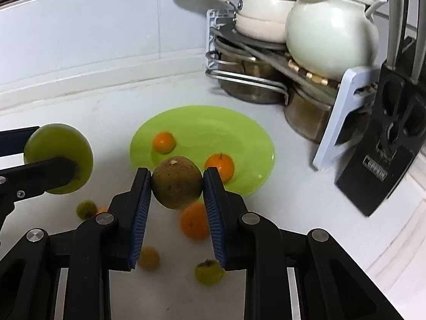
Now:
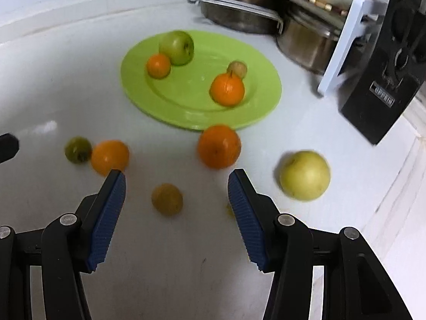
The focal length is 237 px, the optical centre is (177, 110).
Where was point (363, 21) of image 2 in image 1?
[360, 92]
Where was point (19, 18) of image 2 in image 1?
[52, 80]
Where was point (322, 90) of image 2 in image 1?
[316, 165]
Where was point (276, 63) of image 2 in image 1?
[279, 136]
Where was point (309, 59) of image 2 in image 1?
[313, 131]
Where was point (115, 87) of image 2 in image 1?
[126, 158]
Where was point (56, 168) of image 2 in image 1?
[69, 220]
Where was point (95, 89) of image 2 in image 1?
[110, 158]
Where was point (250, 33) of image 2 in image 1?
[261, 103]
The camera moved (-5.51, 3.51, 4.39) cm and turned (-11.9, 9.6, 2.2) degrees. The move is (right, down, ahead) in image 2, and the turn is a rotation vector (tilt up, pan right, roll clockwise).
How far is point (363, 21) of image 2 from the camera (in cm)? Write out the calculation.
Same point in image 1: (360, 92)
Lens distortion: too large to triangulate
Depth by eye ≈ 23.5 cm
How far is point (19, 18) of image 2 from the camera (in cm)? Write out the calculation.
Same point in image 1: (52, 80)
Lens distortion: too large to triangulate
Depth by eye ≈ 39.3 cm
